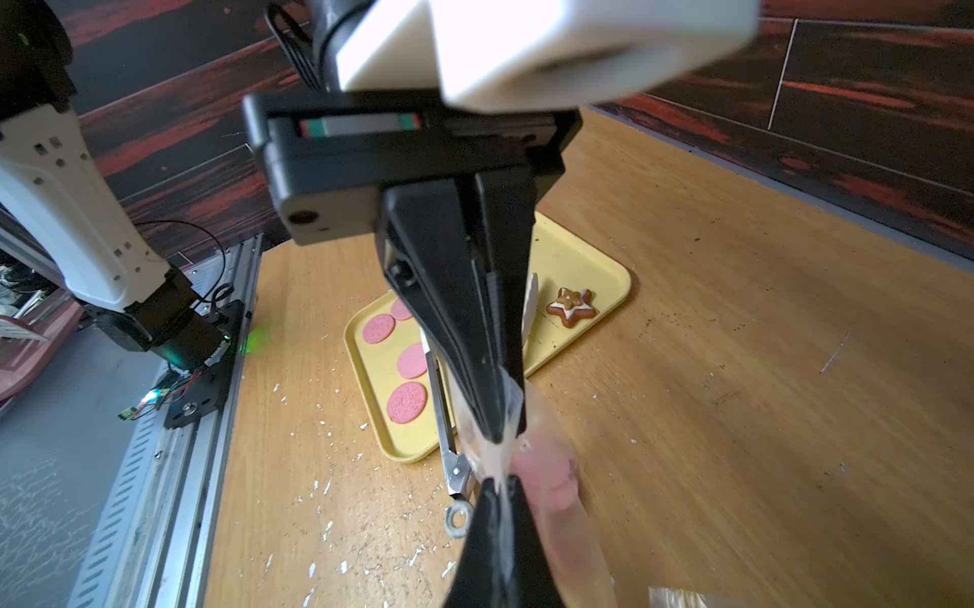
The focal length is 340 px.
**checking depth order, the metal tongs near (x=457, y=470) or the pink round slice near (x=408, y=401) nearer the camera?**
the metal tongs

